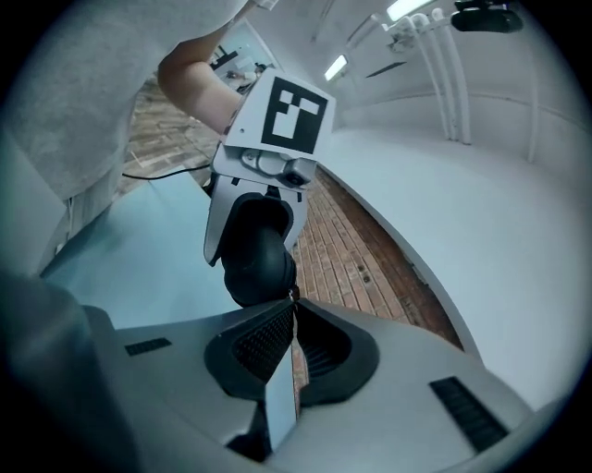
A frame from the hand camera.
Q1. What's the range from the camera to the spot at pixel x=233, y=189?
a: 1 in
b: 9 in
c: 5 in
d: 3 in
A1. c: 5 in

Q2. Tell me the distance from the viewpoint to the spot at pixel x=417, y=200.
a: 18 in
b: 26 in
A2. b: 26 in

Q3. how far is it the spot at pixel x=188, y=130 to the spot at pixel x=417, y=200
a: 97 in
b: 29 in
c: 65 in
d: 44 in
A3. a: 97 in

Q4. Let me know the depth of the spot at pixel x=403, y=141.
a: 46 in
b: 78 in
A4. a: 46 in

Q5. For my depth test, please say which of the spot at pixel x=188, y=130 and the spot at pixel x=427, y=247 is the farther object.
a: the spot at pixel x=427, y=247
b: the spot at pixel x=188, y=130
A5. b: the spot at pixel x=188, y=130

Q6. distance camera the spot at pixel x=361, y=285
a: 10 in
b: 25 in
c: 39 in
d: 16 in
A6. b: 25 in

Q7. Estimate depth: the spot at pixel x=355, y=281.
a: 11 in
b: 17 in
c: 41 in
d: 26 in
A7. d: 26 in

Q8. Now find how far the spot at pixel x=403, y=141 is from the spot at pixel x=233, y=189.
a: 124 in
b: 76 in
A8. b: 76 in

